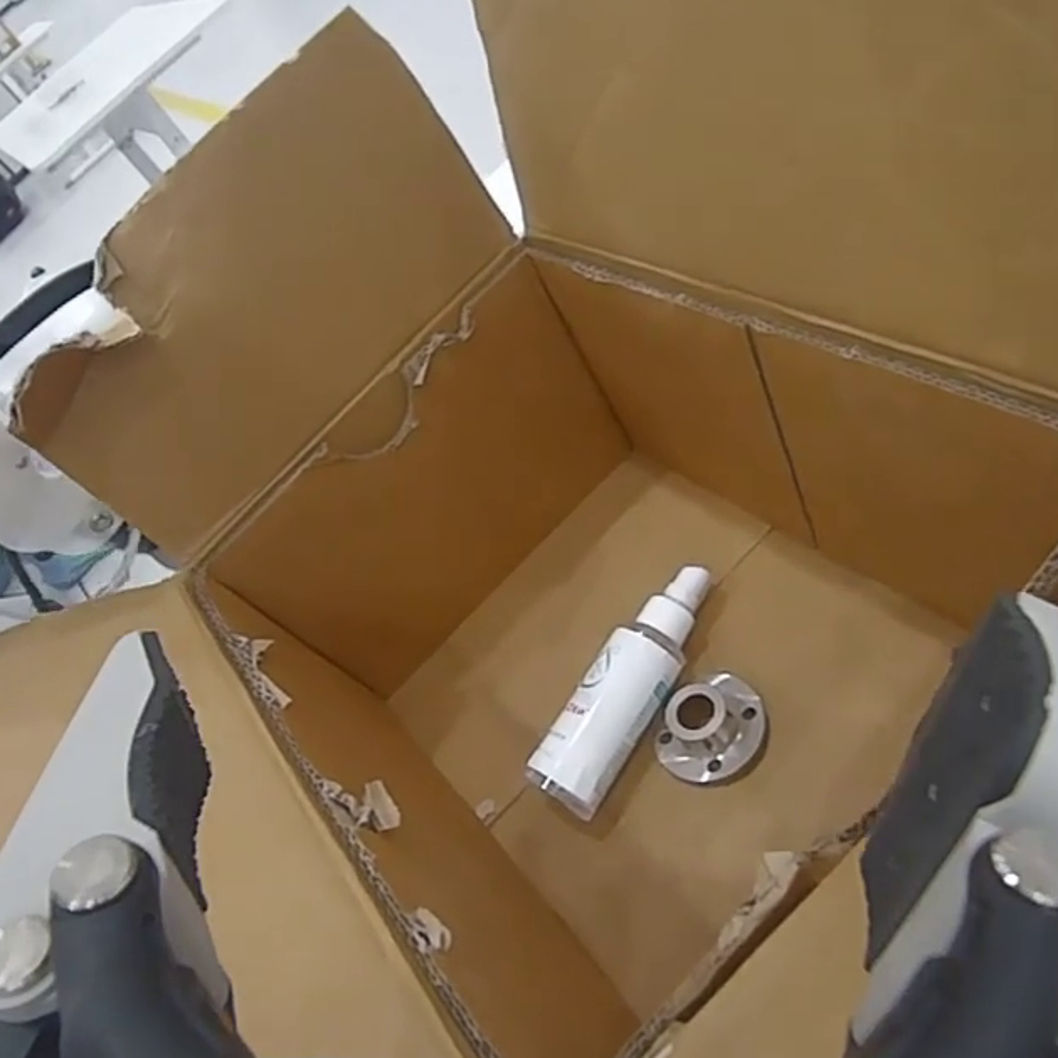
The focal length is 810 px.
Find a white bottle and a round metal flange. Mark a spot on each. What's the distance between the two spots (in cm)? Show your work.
White bottle: at (576, 762), depth ~ 37.4 cm
Round metal flange: at (710, 730), depth ~ 36.5 cm
Gap across the image ~ 6.3 cm
Depth gap = 37.4 - 36.5 = 0.9 cm
Distance = sqrt(gap across the image**2 + depth gap**2) = sqrt(6.3**2 + 0.9**2) = 6.4 cm
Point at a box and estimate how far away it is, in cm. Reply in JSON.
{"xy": [875, 300], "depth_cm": 25.8}
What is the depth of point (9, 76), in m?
3.54
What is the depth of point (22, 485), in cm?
34.5
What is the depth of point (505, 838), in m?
0.41
